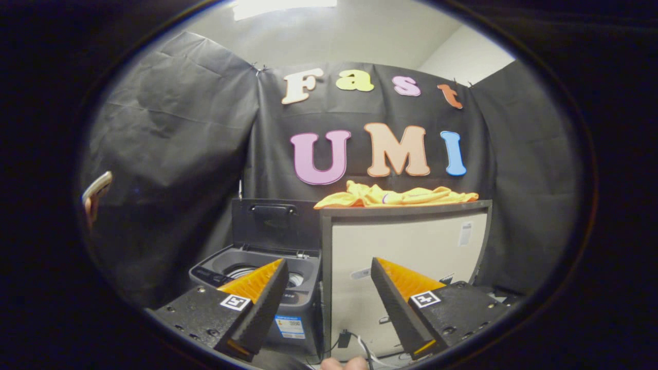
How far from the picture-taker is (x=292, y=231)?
1.904 ft

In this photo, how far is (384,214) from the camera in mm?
261

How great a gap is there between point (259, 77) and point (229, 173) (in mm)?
825

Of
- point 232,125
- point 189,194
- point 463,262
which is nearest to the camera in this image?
point 463,262

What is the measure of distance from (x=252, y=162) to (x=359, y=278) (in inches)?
29.71

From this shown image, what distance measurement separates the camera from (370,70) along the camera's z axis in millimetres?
798

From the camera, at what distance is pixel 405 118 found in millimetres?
761

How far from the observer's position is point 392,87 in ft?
2.555

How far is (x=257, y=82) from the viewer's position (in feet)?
2.623

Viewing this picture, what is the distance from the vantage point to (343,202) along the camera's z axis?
0.985 ft

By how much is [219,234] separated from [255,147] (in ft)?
1.723

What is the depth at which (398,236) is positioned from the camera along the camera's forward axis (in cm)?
26.5

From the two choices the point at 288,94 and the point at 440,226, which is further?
the point at 288,94

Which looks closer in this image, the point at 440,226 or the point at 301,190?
the point at 440,226

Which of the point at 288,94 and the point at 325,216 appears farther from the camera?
the point at 288,94

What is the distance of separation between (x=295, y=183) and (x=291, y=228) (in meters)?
0.324

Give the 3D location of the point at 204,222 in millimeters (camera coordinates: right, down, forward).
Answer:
(-547, 149, 554)

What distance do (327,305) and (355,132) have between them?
800 mm

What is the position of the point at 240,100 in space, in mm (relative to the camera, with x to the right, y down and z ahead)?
(-505, -570, 688)

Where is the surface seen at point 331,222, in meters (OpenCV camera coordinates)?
(-0.002, 0.057, 0.269)

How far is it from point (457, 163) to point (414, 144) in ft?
1.011

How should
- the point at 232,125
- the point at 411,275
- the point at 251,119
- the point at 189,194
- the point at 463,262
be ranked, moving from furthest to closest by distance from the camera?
the point at 251,119
the point at 232,125
the point at 189,194
the point at 463,262
the point at 411,275

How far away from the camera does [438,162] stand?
754 mm
